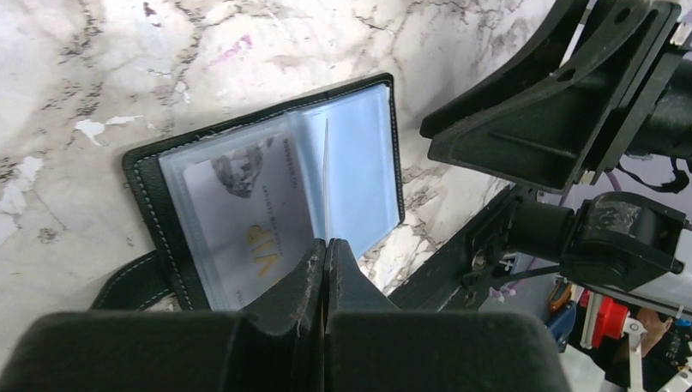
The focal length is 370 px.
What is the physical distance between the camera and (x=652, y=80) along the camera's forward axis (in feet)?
0.60

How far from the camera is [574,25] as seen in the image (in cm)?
21.8

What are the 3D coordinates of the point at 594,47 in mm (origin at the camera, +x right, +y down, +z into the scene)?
(124, -74, 182)

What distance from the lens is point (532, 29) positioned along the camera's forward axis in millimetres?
382

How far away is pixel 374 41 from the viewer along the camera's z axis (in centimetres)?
21.7

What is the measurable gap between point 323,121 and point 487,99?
0.12 metres

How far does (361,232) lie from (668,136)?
185 millimetres

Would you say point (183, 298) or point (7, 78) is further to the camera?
point (183, 298)

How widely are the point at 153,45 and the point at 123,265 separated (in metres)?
0.08

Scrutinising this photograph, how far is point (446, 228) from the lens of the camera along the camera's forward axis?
1.099ft

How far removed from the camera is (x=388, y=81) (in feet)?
0.74

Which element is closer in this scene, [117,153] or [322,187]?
[117,153]

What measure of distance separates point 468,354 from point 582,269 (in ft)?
1.28

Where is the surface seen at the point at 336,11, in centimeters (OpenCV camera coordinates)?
(-0.5, -9.6, 19.3)

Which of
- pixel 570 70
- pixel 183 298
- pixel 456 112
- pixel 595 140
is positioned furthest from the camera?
pixel 456 112

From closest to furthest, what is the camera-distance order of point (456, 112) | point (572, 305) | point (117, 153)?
point (117, 153)
point (456, 112)
point (572, 305)

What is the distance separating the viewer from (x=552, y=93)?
19.3 cm

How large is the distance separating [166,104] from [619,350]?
1545 mm

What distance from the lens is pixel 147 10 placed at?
5.17 inches

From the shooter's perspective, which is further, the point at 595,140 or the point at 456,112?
the point at 456,112

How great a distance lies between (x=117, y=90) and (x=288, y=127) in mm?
70

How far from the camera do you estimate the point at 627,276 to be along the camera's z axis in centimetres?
33.0

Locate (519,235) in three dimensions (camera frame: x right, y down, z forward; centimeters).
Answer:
(19.1, 4.4, 40.6)
